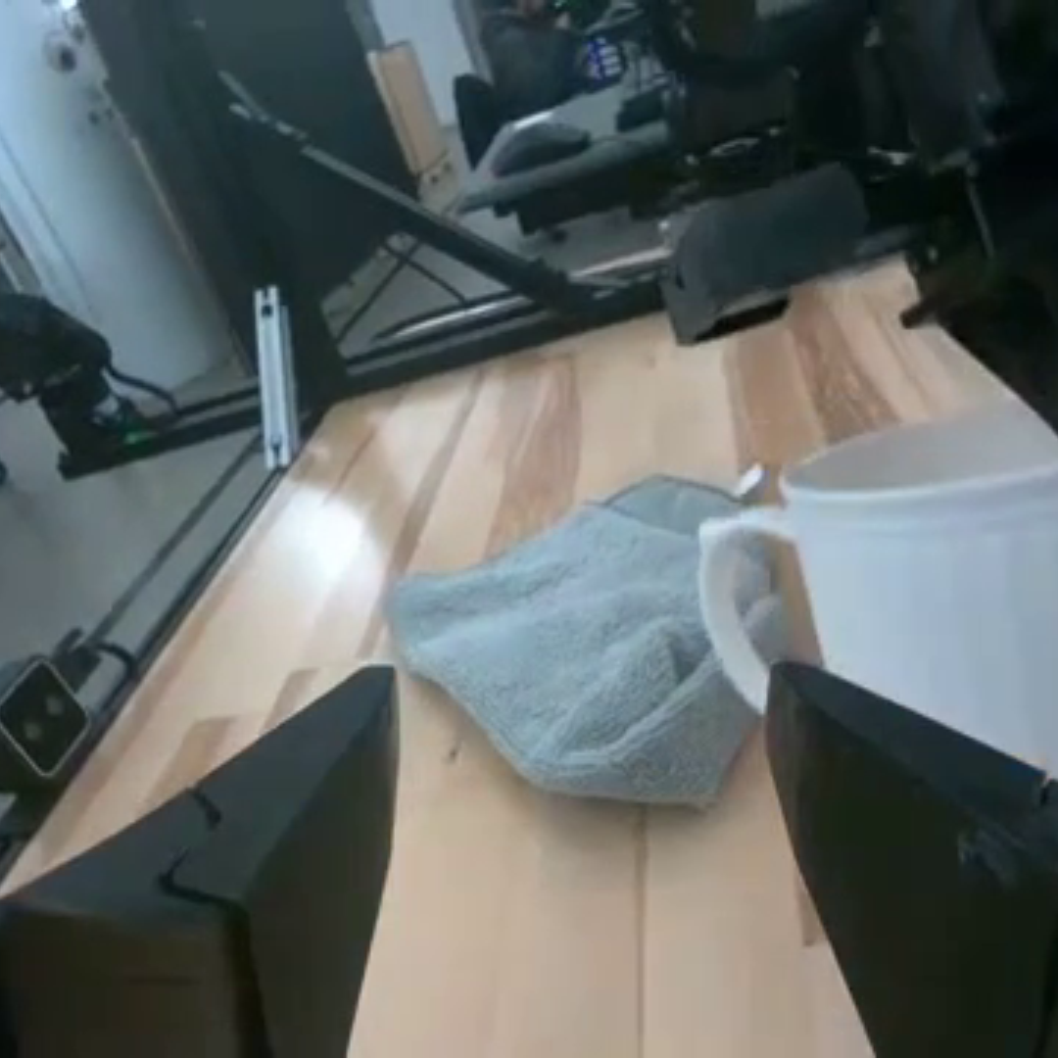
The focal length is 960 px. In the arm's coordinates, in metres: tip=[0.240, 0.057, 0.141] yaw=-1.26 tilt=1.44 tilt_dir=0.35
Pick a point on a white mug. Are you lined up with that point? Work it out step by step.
White mug: at (1021, 568)
Where the gripper would land if lowered vertically: below the image
Offset right in the image ≈ 0.075 m
Offset up in the image ≈ 0.061 m
Image right, in the arm's axes = (cos(yaw), sin(yaw)) = (cos(-1.26), sin(-1.26)) = (0.306, -0.952)
Image up, in the arm's axes = (-sin(yaw), cos(yaw)) = (0.952, 0.306)
Move = offset right · image right + offset up · image up = 0.075 · (0.306, -0.952) + 0.061 · (0.952, 0.306) = (0.081, -0.053) m
New position = tip + move = (0.240, 0.057) + (0.081, -0.053) = (0.321, 0.004) m
Length of the move = √(0.081² + (-0.053)²) = 0.097 m
Lined up (within 0.02 m)? 0.097 ≥ 0.02, so no
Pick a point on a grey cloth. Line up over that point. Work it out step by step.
Grey cloth: at (556, 636)
Where the gripper would land if lowered vertically: below the image
Offset right in the image ≈ -0.028 m
Offset up in the image ≈ 0.223 m
Image right, in the arm's axes = (cos(yaw), sin(yaw)) = (cos(-1.26), sin(-1.26)) = (0.306, -0.952)
Image up, in the arm's axes = (-sin(yaw), cos(yaw)) = (0.952, 0.306)
Move = offset right · image right + offset up · image up = -0.028 · (0.306, -0.952) + 0.223 · (0.952, 0.306) = (0.204, 0.095) m
New position = tip + move = (0.240, 0.057) + (0.204, 0.095) = (0.444, 0.152) m
Length of the move = √(0.204² + 0.095²) = 0.225 m
Lined up before the move (within 0.02 m)? 0.225 ≥ 0.02, so no
